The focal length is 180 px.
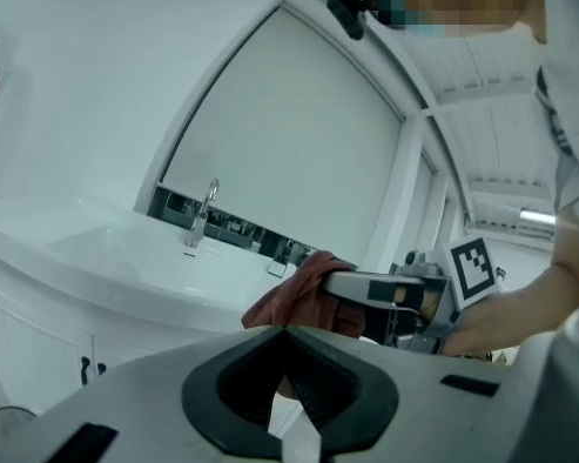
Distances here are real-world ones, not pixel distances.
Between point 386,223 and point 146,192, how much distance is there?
1.655m

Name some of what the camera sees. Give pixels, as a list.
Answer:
- cloth (294, 294)

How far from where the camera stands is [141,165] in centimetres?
53.2

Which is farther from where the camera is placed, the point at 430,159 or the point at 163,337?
the point at 430,159

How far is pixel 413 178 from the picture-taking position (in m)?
1.488

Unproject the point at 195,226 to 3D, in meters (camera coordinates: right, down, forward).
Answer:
(-0.320, -0.020, 0.558)

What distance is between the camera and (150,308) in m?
0.201

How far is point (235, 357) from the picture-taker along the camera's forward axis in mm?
64

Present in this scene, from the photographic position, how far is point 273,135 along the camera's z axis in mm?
951

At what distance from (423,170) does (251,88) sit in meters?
2.191

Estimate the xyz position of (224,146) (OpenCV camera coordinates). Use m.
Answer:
(-0.328, -0.445, 0.836)

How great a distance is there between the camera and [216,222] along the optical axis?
96.7 centimetres

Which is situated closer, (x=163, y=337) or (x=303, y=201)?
(x=163, y=337)

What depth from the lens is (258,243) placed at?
110.9 cm

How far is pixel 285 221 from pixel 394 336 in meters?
0.938

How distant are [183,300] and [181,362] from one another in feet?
0.683

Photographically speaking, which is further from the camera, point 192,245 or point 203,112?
point 203,112

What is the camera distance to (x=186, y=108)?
2.054ft
